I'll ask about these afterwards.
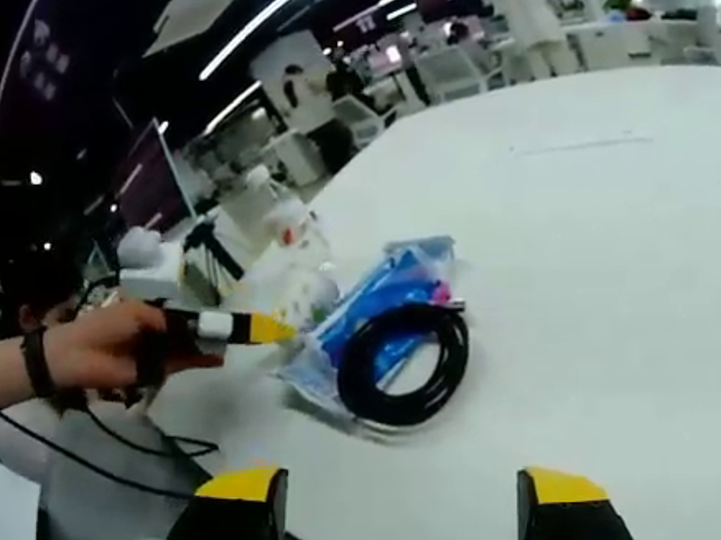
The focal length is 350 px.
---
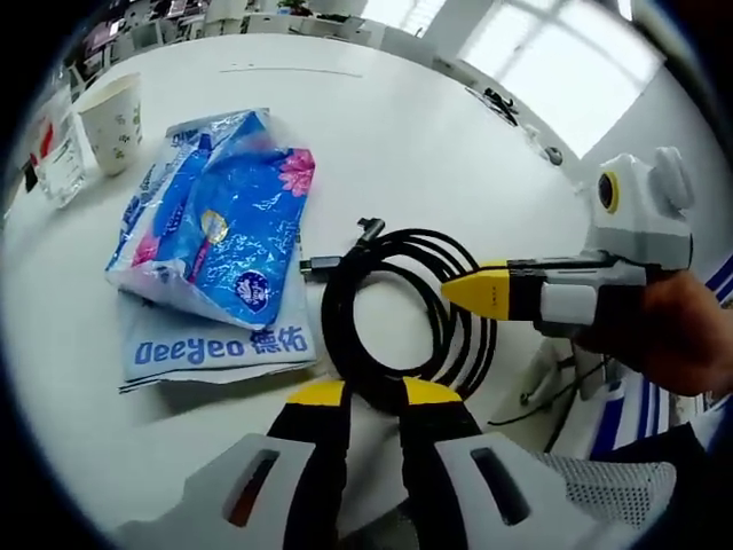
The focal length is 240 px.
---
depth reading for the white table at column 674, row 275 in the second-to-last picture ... 7.9 inches
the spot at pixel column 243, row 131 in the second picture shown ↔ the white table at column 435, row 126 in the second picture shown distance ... 14.0 inches
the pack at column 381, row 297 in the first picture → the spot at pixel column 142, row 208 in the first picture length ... 27.8 inches
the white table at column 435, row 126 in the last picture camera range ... 14.5 inches
